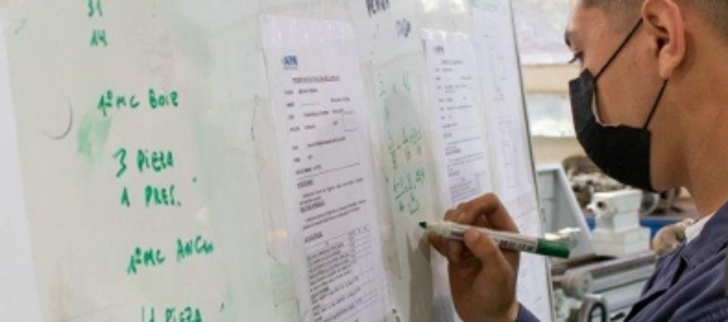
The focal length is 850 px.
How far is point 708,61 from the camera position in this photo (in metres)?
1.09

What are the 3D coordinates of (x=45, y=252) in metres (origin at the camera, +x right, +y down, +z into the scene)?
(-0.25, 0.07, 0.66)

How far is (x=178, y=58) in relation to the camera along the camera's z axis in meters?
0.84

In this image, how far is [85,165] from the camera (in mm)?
715

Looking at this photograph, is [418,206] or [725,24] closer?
[725,24]

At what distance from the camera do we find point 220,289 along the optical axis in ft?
2.79

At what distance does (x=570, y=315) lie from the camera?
2359 mm

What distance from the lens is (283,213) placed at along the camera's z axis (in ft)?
3.15

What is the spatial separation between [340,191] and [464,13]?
0.67 metres

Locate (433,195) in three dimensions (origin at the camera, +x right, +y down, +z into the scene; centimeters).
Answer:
(11, 6, 139)

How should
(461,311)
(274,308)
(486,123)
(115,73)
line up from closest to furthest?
(115,73)
(274,308)
(461,311)
(486,123)

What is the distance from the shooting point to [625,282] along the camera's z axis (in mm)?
2621

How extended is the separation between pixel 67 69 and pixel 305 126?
36 centimetres

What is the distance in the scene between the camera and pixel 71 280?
68 cm

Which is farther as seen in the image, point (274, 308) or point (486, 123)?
point (486, 123)

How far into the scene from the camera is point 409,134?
1325mm

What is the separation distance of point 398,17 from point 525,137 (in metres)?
0.68

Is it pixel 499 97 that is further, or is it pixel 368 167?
pixel 499 97

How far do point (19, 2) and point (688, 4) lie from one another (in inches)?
31.8

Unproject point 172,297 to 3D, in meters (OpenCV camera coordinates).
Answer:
(-0.18, 0.13, 0.79)

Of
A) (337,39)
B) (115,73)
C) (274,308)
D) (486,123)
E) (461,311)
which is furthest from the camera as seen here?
(486,123)

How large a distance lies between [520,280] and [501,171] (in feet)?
0.73

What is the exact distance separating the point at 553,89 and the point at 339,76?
14.6 ft
